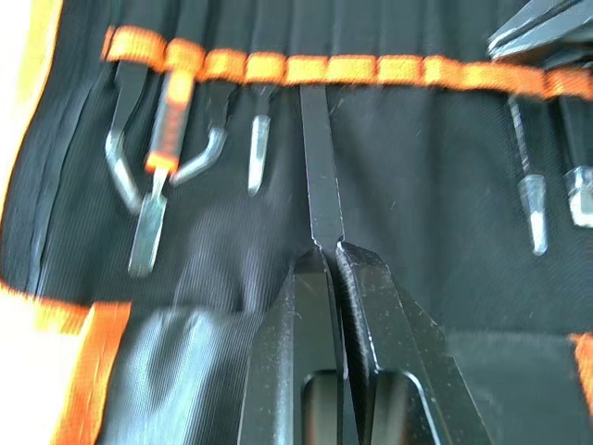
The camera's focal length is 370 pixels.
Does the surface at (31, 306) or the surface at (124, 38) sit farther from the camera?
the surface at (124, 38)
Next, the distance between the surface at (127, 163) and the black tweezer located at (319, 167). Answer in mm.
63 millimetres
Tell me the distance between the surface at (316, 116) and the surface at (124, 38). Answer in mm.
75 millimetres
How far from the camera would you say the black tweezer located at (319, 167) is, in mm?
109 millimetres
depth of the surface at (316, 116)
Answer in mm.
122 millimetres
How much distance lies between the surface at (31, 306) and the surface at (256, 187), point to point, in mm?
74 millimetres
